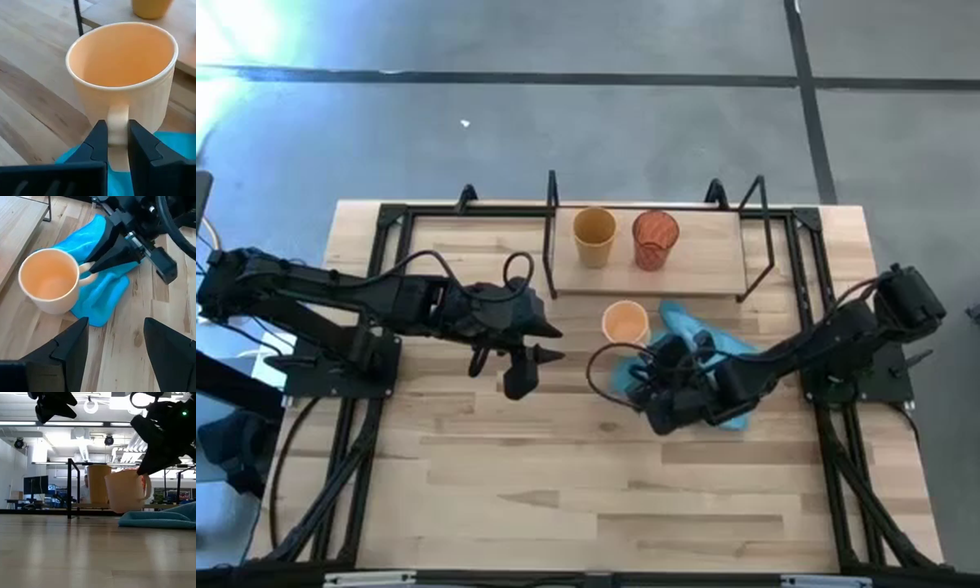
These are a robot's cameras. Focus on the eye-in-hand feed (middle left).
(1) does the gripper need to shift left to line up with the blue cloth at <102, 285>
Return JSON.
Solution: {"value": true}
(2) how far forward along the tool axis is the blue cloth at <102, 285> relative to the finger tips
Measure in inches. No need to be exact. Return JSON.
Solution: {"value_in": 10}
